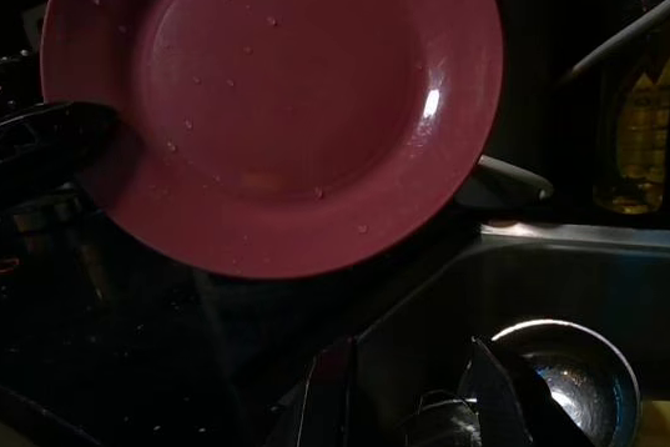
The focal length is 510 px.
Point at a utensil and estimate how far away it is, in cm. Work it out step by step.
Pixel: (590, 378)
Endpoints: (532, 321), (635, 429)
Size in the image = sqrt((635 - 532)^2 + (429 - 321)^2) = 149 px
True size ≈ 13.5 cm
Depth = focal length * true size / size in the image = 510 * 13.5 / 149 = 46.2 cm
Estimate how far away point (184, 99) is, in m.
0.25
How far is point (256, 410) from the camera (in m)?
0.28
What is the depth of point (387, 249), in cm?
22.5
